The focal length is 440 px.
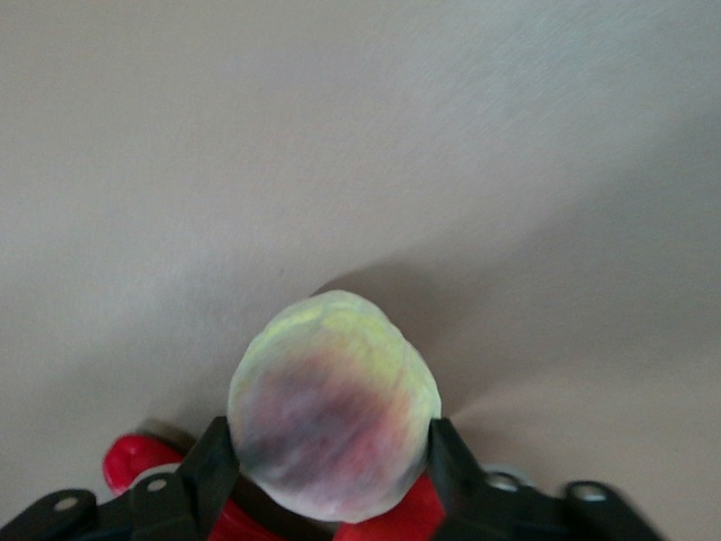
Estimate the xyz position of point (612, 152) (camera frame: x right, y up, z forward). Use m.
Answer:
(0.095, 0.046, 0.166)

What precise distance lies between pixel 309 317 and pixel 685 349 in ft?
0.50

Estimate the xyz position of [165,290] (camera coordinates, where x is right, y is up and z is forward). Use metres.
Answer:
(-0.089, -0.008, 0.195)

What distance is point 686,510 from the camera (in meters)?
0.19

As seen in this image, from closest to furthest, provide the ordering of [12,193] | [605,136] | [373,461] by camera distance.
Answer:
[373,461], [605,136], [12,193]

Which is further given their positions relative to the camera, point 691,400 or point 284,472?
point 691,400

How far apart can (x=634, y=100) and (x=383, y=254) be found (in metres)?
0.11

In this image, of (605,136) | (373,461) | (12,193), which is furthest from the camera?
(12,193)

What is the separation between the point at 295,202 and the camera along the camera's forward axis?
7.15 inches

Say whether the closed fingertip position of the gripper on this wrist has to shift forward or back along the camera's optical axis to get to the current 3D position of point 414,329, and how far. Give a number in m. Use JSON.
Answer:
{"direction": "forward", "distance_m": 0.022}

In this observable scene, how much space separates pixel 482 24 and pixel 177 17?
0.396 ft

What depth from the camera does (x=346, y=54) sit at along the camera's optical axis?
17.0cm

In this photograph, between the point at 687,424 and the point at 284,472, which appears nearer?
the point at 284,472

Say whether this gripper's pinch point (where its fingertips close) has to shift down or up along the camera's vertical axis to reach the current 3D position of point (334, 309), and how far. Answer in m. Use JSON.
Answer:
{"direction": "up", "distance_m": 0.047}

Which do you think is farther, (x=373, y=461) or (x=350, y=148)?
(x=350, y=148)

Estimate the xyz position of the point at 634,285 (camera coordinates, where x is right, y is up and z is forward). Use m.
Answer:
(0.109, -0.005, 0.173)

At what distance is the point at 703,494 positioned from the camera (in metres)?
0.18

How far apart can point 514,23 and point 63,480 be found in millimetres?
293

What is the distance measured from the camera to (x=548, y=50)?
0.531 ft

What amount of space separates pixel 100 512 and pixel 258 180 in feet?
0.41

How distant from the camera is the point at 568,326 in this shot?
0.18m

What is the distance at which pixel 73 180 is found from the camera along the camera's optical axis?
190 mm

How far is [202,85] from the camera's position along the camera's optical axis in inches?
6.99

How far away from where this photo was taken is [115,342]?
7.94 inches

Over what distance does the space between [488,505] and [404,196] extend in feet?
0.38

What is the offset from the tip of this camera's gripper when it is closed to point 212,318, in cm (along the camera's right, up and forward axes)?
(-5.7, 3.9, 3.1)

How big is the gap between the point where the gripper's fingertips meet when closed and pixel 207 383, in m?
0.07
